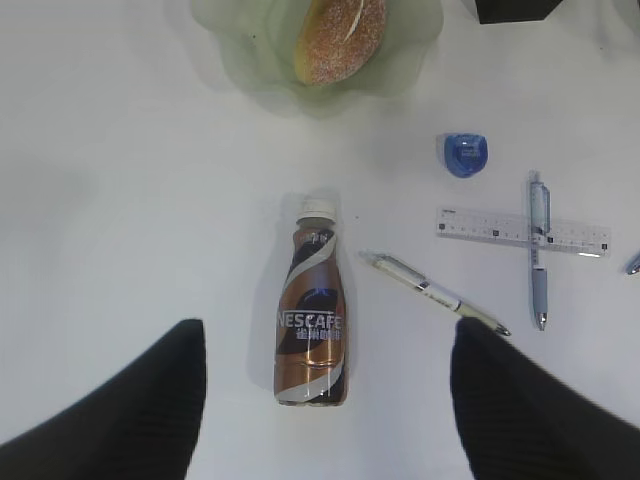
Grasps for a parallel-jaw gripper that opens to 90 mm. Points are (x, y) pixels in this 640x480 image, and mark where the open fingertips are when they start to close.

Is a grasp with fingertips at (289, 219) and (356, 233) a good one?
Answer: No

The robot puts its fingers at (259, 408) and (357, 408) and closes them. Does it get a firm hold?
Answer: No

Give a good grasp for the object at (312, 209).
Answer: [[265, 295], [358, 298]]

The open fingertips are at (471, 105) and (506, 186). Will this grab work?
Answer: No

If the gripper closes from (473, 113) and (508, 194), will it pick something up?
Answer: No

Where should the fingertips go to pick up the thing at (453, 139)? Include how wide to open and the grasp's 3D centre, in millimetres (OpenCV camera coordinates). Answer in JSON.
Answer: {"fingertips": [[441, 128], [483, 182]], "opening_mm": 65, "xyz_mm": [135, -65, 468]}

